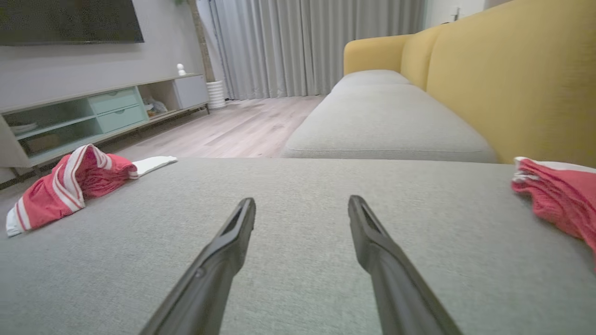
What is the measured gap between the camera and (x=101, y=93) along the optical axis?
5.825 ft

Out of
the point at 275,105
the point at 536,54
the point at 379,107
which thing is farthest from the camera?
the point at 275,105

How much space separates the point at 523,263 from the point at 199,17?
151.84 inches

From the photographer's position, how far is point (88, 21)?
72.41 inches

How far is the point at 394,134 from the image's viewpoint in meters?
0.60

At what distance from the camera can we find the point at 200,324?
0.192ft

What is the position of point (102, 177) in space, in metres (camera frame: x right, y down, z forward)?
(-0.357, -0.016, 0.410)

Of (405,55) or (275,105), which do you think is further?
(275,105)

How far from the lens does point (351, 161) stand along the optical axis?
16.63 inches

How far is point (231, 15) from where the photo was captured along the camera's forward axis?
3.38 m

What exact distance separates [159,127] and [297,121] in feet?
5.35

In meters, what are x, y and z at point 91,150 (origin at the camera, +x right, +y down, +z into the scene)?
(-0.355, -0.062, 0.383)

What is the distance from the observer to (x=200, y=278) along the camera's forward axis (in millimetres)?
68

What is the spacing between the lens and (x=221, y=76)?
376.4cm

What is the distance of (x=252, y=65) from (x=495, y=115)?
3758mm

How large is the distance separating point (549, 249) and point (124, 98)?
8.539 feet

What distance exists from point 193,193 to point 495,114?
753mm

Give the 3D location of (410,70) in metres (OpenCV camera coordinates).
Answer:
(0.867, -0.899, 1.750)

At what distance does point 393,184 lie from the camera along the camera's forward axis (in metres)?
0.32

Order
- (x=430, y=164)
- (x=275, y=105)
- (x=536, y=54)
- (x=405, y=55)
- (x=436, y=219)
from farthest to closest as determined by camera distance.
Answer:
(x=275, y=105), (x=405, y=55), (x=536, y=54), (x=430, y=164), (x=436, y=219)

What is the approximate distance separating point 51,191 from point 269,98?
3663 millimetres

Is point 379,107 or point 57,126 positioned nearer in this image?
point 379,107

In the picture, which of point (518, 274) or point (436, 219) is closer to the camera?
point (518, 274)
